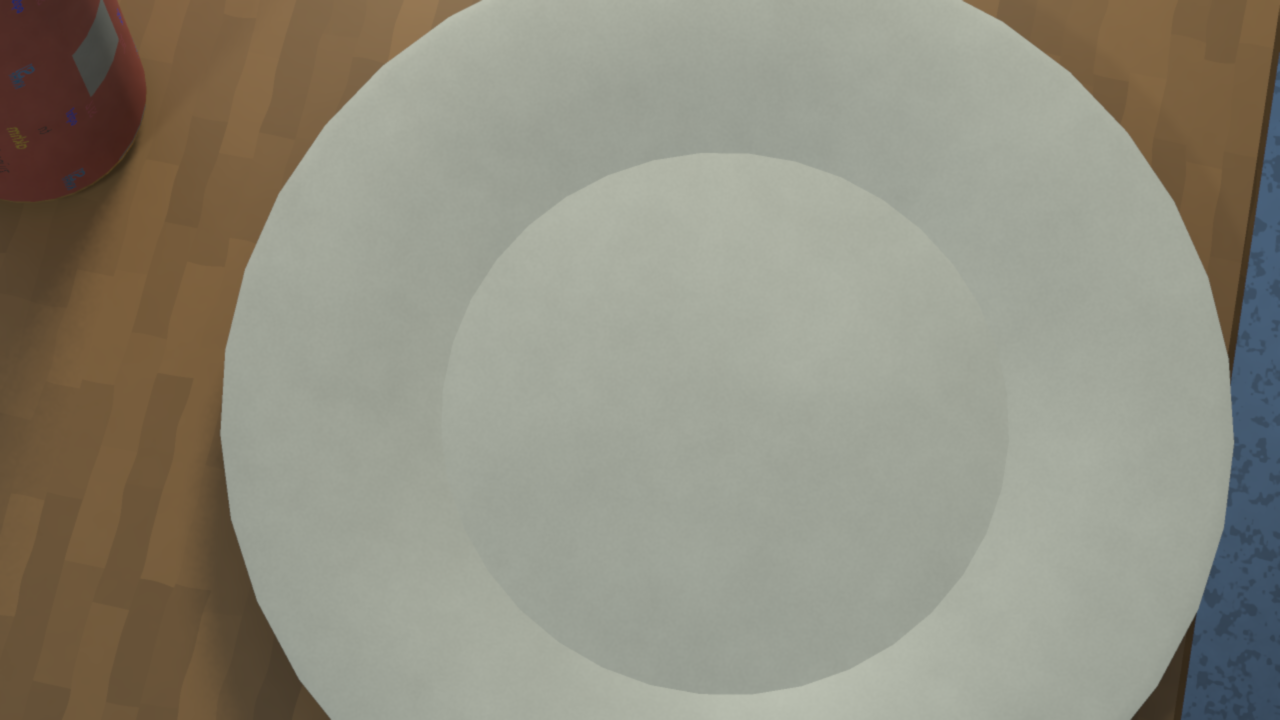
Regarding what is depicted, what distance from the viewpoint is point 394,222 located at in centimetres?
62.9

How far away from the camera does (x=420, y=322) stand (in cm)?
62.6

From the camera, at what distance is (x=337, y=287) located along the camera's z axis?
0.622 metres

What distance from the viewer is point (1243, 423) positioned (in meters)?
1.535

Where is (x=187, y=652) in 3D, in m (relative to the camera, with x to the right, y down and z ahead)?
(-0.101, 0.065, 0.608)

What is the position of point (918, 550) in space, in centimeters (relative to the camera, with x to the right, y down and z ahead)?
(6.3, 4.3, 61.3)

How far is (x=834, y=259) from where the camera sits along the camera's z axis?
63.5cm

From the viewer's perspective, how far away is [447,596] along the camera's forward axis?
1.984 feet

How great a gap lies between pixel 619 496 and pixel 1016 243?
4.31 inches

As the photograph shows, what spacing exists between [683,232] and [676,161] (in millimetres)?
18

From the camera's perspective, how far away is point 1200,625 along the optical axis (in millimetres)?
1498

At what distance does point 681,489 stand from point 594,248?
0.062 metres

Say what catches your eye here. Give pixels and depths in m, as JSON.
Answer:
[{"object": "plate", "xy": [726, 377], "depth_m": 0.625}]

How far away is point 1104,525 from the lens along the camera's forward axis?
607mm

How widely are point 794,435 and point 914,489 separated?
3.0 centimetres
